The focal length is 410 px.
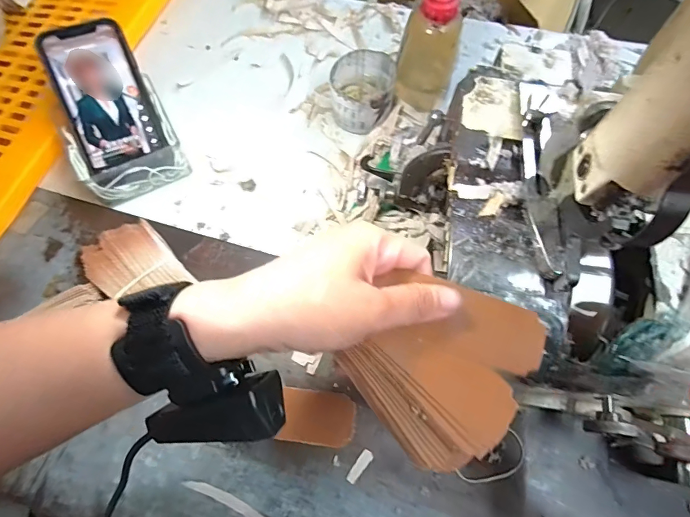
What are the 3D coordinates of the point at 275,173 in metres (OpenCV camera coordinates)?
(-0.074, -0.091, 0.440)

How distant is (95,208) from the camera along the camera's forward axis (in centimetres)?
41.4

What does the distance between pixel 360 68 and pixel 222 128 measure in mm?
165

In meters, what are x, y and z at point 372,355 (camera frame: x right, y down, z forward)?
(0.014, 0.050, 0.212)

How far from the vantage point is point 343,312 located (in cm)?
19.0

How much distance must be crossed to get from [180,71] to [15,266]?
27.1 centimetres

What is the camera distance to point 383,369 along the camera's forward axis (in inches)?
8.32

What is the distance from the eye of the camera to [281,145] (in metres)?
0.450

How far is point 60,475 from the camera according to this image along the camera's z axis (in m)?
0.334

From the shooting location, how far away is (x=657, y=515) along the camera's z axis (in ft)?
1.095

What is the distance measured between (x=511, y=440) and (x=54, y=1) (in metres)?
0.704

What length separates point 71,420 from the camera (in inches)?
8.04

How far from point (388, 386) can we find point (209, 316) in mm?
96

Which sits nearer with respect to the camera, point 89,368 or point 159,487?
point 89,368

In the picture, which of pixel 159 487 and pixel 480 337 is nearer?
pixel 480 337

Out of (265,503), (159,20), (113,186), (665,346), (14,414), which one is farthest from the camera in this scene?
(159,20)

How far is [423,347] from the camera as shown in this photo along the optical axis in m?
0.216

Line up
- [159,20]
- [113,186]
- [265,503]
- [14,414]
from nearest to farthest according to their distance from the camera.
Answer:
1. [14,414]
2. [265,503]
3. [113,186]
4. [159,20]

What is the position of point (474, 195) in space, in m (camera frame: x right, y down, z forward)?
(0.087, -0.043, 0.279)

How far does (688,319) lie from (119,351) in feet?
1.025

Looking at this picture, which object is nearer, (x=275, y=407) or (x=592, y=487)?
(x=275, y=407)

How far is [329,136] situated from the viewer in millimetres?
456

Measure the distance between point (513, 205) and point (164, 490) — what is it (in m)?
0.347
